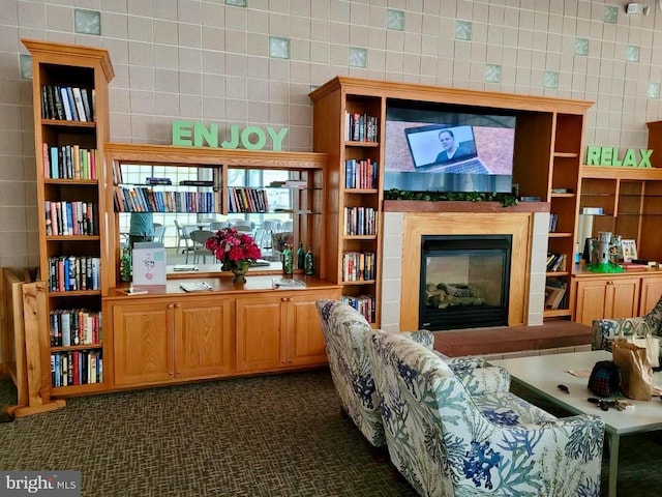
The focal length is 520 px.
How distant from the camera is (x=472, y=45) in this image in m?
5.07

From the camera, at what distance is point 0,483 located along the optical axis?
2.51 m

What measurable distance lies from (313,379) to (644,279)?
3729 millimetres

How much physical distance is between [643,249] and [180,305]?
5233 millimetres

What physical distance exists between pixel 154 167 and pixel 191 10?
132 centimetres

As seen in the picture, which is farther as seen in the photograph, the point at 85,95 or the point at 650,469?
the point at 85,95

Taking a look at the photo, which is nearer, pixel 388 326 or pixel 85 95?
pixel 85 95

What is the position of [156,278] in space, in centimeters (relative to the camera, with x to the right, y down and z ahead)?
(-135, 23, 400)

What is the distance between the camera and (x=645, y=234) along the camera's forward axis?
5953 millimetres

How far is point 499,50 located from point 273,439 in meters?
4.26

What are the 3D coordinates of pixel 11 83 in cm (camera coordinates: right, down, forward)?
(-238, -123, 384)

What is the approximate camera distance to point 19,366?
11.4ft

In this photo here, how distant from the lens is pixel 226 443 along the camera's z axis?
3059 mm

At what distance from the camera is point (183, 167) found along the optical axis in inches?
165

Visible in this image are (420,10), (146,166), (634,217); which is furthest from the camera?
(634,217)

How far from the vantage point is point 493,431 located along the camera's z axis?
2.00 metres

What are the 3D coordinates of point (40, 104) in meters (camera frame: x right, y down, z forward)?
(-1.92, -0.96, 3.41)

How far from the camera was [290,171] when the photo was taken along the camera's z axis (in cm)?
455

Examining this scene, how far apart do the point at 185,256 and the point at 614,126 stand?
481 centimetres

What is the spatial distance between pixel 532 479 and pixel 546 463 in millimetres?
91

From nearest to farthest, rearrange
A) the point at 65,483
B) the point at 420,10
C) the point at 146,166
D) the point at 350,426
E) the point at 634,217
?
the point at 65,483 < the point at 350,426 < the point at 146,166 < the point at 420,10 < the point at 634,217

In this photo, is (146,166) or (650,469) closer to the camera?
(650,469)

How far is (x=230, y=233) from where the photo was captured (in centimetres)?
422
